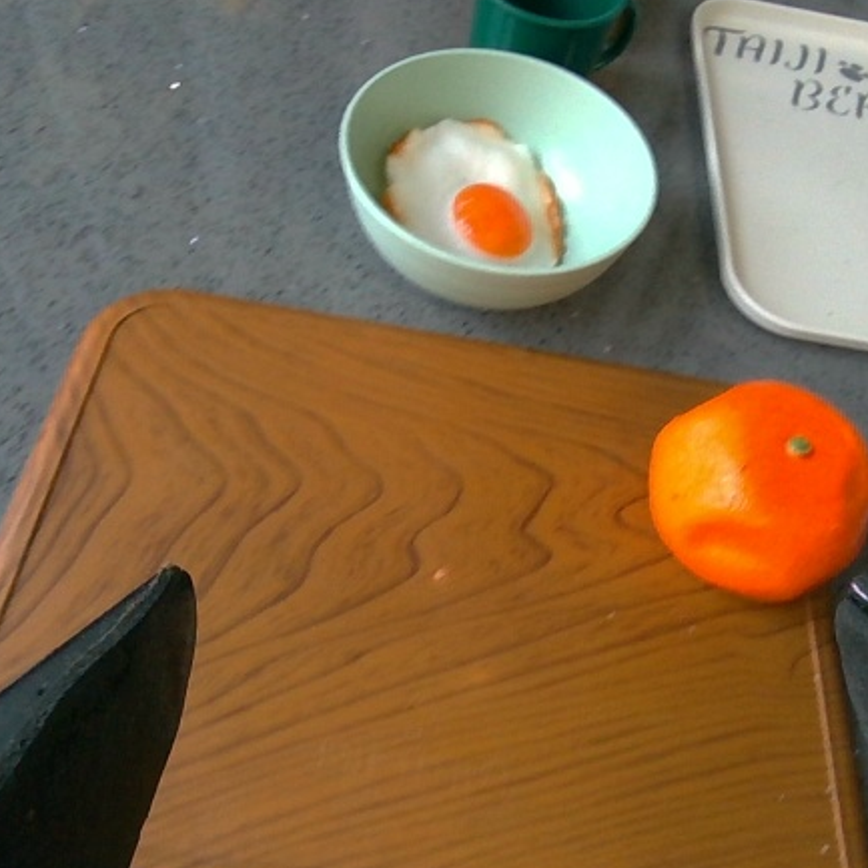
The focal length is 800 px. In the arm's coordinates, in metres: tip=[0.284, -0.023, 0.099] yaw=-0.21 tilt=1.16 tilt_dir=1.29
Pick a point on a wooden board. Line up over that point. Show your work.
Wooden board: pixel (468, 688)
Where the gripper would land: (363, 825)
Error right in the picture: about 0.030 m
Error up in the picture: about 0.041 m
Picture right, in the arm's axes = (cos(yaw), sin(yaw)) = (cos(-0.21), sin(-0.21)) = (0.978, -0.208)
Picture up, in the arm's axes = (-sin(yaw), cos(yaw)) = (0.208, 0.978)
Move = error right * picture right + error up * picture up = 0.030 * (0.978, -0.208) + 0.041 * (0.208, 0.978) = (0.038, 0.034) m
Target = tip + move = (0.284, -0.023) + (0.038, 0.034) = (0.322, 0.011) m
Distance to move = sqrt(0.038^2 + 0.034^2) = 0.051 m
Lined up already (within 0.02 m)? 0.051 >= 0.02, so no
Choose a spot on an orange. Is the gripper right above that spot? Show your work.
Orange: pixel (762, 476)
Where the gripper would land: (363, 825)
Error right in the picture: about 0.109 m
Error up in the picture: about 0.092 m
Picture right, in the arm's axes = (cos(yaw), sin(yaw)) = (cos(-0.21), sin(-0.21)) = (0.978, -0.208)
Picture up, in the arm's axes = (-sin(yaw), cos(yaw)) = (0.208, 0.978)
Move = error right * picture right + error up * picture up = 0.109 * (0.978, -0.208) + 0.092 * (0.208, 0.978) = (0.126, 0.067) m
Target = tip + move = (0.284, -0.023) + (0.126, 0.067) = (0.410, 0.044) m
Distance to move = sqrt(0.126^2 + 0.067^2) = 0.143 m
Lined up (within 0.02 m)? 0.143 >= 0.02, so no
